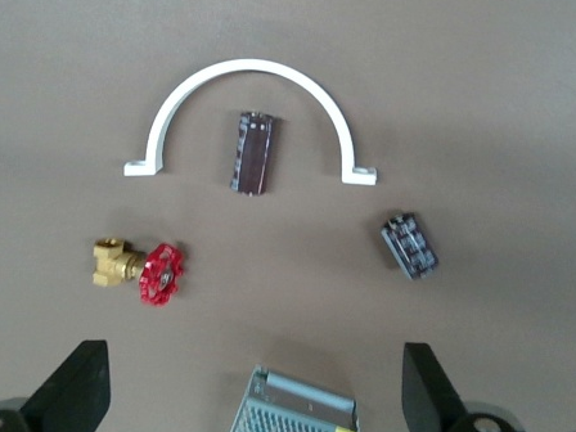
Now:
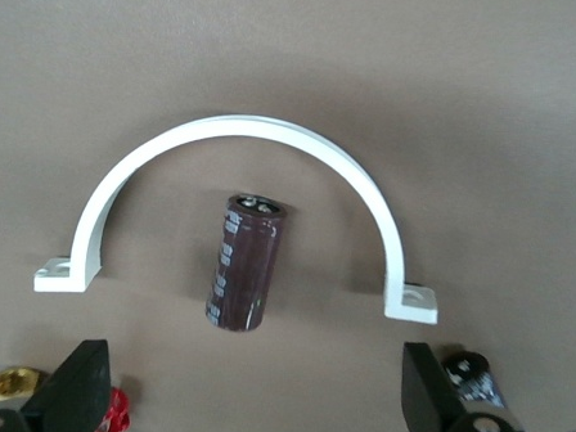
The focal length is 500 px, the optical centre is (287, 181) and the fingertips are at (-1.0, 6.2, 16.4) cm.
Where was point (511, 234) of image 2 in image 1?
[424, 129]
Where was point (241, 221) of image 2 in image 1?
[248, 122]
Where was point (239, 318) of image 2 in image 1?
[251, 185]
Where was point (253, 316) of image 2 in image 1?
[260, 185]
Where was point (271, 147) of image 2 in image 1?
[266, 79]
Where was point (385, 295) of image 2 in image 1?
[341, 169]
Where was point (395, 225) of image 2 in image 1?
[347, 126]
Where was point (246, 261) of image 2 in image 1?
[253, 147]
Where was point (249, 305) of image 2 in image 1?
[256, 176]
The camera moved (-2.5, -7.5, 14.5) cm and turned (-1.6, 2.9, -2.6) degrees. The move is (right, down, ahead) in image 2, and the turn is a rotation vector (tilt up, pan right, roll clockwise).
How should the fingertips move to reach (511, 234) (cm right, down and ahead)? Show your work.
In image 1: (424, 129)
Lens distortion: small
Without the rotation = (424, 129) rotated by (1.6, -2.9, 2.6) degrees = (400, 121)
Parallax in y = 121 - 234 = -113 px
Pixels from centre = 121 - 181 = -60 px
Depth = (focal length × move down - pixels from centre × move ahead) / parallax = (500 × (-7.5) - (-60) × 14.5) / (-113) = (-3750 - (-870)) / (-113) = -2880 / (-113) = 25.5 cm
Right of the camera = (x - centre x) × depth / focal length = (511 - 287) × 25.5 / 500 = 11.4 cm
Down from the camera = (y - centre y) × depth / focal length = (234 - 181) × 25.5 / 500 = 2.7 cm
From the fingertips = (right, down, depth) - fingertips = (11.4, 2.7, 25.5) - (-1.0, 6.2, 16.4) = (12.4, -3.5, 9.1) cm
If I closed now, would that point be between the fingertips? no
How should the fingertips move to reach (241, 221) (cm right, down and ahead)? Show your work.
In image 1: (248, 122)
Lens distortion: small
Without the rotation = (248, 122) rotated by (1.6, -2.9, 2.6) degrees = (225, 105)
Parallax in y = 105 - 221 = -116 px
Pixels from centre = 105 - 181 = -76 px
Depth = (focal length × move down - pixels from centre × move ahead) / parallax = (500 × (-7.5) - (-76) × 14.5) / (-116) = (-3750 - (-1102)) / (-116) = -2648 / (-116) = 22.8 cm
Right of the camera = (x - centre x) × depth / focal length = (241 - 287) × 22.8 / 500 = -2.1 cm
Down from the camera = (y - centre y) × depth / focal length = (221 - 181) × 22.8 / 500 = 1.8 cm
From the fingertips = (right, down, depth) - fingertips = (-2.1, 1.8, 22.8) - (-1.0, 6.2, 16.4) = (-1.1, -4.4, 6.4) cm
If I closed now, would that point be between the fingertips? no
